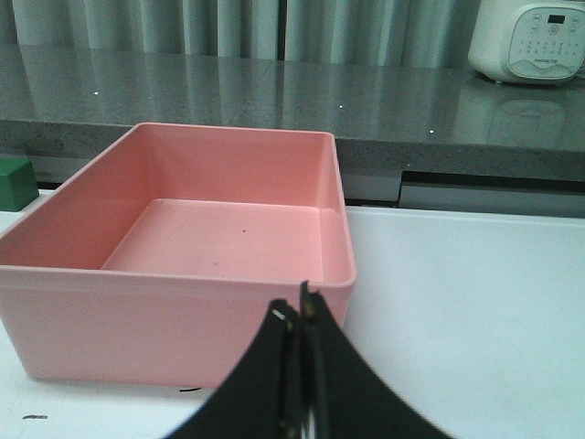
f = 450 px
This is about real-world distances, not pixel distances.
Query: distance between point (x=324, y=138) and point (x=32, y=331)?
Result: About 36.7 centimeters.
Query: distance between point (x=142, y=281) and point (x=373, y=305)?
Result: About 22.9 centimeters.
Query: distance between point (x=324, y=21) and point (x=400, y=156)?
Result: About 67.8 centimeters.
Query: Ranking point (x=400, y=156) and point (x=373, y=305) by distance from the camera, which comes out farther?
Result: Point (x=400, y=156).
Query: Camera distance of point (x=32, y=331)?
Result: About 30.4 centimeters.
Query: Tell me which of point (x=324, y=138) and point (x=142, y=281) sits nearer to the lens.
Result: Point (x=142, y=281).
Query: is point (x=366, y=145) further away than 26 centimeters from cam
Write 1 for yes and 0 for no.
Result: 1
